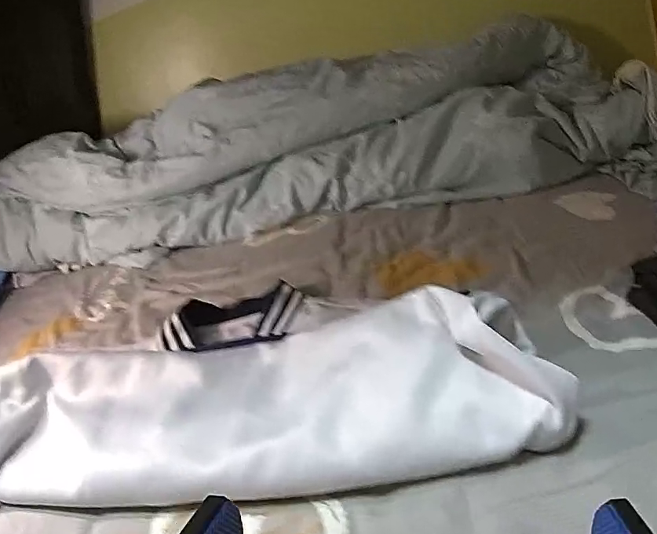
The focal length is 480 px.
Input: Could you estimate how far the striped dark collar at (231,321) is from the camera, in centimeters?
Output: about 56.9 centimeters
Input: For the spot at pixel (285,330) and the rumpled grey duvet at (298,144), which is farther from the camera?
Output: the rumpled grey duvet at (298,144)
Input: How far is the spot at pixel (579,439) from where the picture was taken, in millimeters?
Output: about 286 millimeters
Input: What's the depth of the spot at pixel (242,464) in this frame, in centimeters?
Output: about 30.3 centimeters
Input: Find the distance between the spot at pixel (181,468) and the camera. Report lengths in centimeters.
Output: about 31.1 centimeters
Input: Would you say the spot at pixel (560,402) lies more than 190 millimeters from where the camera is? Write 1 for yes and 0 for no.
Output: 1
